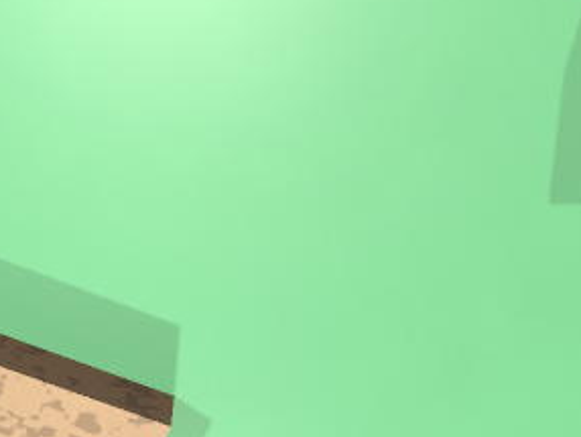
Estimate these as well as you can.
lens-to-pixel (202, 267) distance: 0.187 meters
measured depth of pixel (458, 279): 0.189 meters
pixel (135, 204) depth value: 0.182 meters
camera range to pixel (238, 295): 0.189 meters
measured depth of pixel (577, 261): 0.189 meters
measured distance pixel (386, 358) to pixel (202, 267): 0.036 meters
lens-to-pixel (386, 358) distance: 0.194 meters
real distance pixel (577, 261) to pixel (458, 279): 0.020 meters
